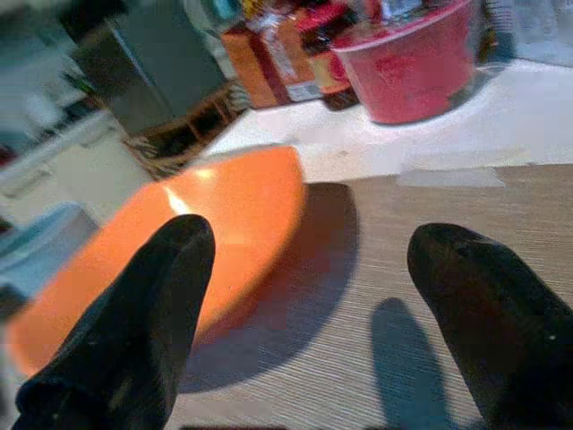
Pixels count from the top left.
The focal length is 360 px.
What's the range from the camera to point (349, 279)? The range from the camera to point (349, 279) is 204mm.
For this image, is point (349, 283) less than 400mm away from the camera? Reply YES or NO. YES.
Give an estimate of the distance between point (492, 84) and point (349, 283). Measured point to point, point (492, 84) and point (349, 283) are 236mm apart.
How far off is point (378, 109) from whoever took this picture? The estimated depth of point (378, 109) from the camera is 325mm.
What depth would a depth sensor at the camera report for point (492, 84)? The camera sees point (492, 84) at a depth of 314mm.
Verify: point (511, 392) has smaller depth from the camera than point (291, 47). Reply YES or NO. YES.
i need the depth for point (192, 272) From where the picture was taken, point (192, 272) is about 83mm away.
